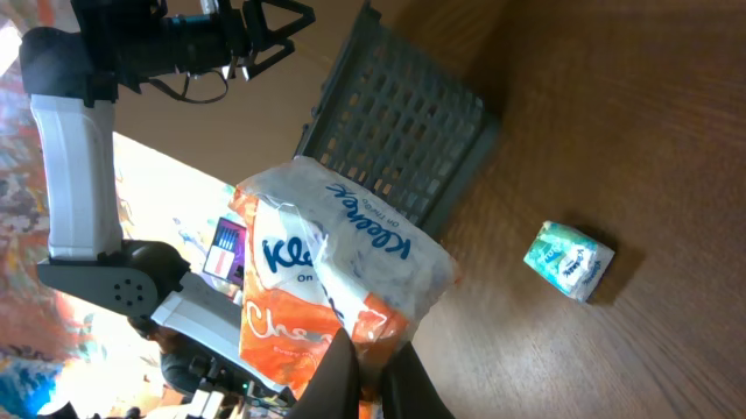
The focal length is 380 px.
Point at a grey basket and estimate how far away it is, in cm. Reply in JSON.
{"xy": [400, 133], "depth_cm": 59.6}
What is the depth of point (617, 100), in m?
0.409
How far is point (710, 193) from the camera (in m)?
0.281
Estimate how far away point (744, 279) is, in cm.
24.1
